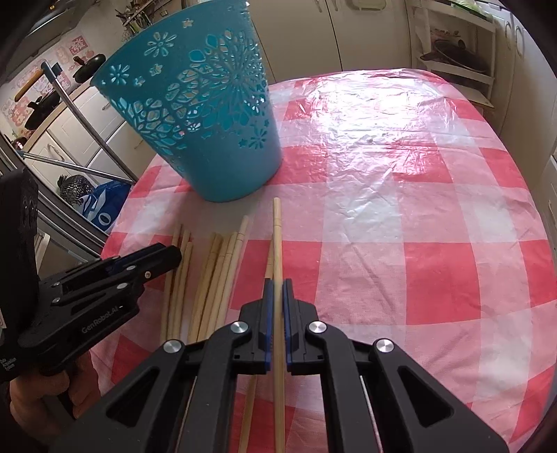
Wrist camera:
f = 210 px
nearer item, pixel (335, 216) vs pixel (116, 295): pixel (116, 295)
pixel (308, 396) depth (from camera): 9.6 cm
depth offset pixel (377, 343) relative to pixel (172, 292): -9.7 cm
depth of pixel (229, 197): 18.3 cm
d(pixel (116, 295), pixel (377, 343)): 12.2 cm
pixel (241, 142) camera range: 14.7 cm
